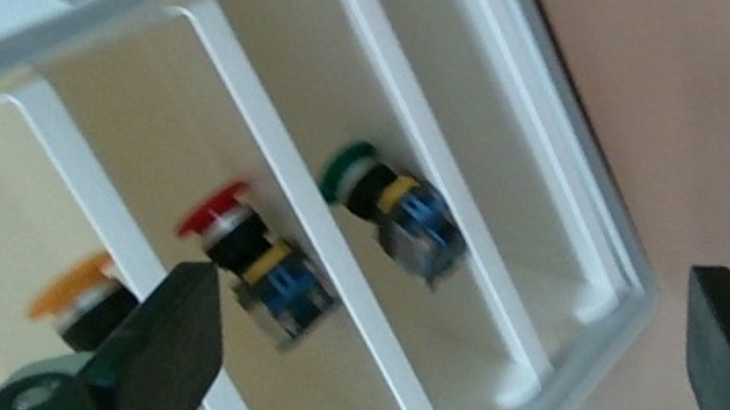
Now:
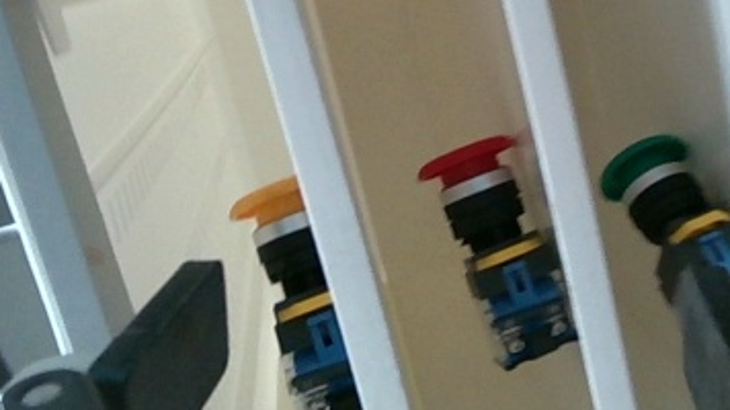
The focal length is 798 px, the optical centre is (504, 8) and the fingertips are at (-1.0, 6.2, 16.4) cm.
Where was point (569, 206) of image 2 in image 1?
[309, 211]
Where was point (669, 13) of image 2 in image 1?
[334, 54]
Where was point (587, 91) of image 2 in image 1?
[291, 128]
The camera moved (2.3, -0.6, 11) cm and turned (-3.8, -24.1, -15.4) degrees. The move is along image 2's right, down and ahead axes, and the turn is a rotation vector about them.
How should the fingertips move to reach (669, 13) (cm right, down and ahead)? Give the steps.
In image 1: (334, 54)
Lens distortion: small, but there's too little parallax to triangulate reliably
Estimated depth: about 28.8 cm
Right of the camera = (x - centre x) * depth / focal length = (669 - 504) * 28.8 / 798 = 6.0 cm
Down from the camera = (y - centre y) * depth / focal length = (13 - 8) * 28.8 / 798 = 0.2 cm
Offset = (right, down, depth) - fingertips = (6.0, 0.2, 28.8) - (-1.0, 6.2, 16.4) = (7.0, -6.0, 12.4) cm
Between the fingers? no
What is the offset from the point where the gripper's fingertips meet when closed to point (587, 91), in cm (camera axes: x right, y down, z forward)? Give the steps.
In image 1: (291, 128)
Lens distortion: small
With the camera's turn undone = (291, 128) rotated by (3.8, 24.1, 15.4) degrees = (613, 57)
Shift in y = 57 - 91 = -34 px
Pixels from centre = 57 - 8 = 49 px
Depth = (focal length * move down - pixels from centre * move ahead) / shift = (798 * (-0.6) - 49 * 11) / (-34) = (-478.8 - 539) / (-34) = -1017.8 / (-34) = 29.9 cm
Right of the camera = (x - centre x) * depth / focal length = (587 - 504) * 29.9 / 798 = 3.1 cm
Down from the camera = (y - centre y) * depth / focal length = (91 - 8) * 29.9 / 798 = 3.1 cm
Offset = (right, down, depth) - fingertips = (3.1, 3.1, 29.9) - (-1.0, 6.2, 16.4) = (4.1, -3.1, 13.5) cm
Between the fingers? no
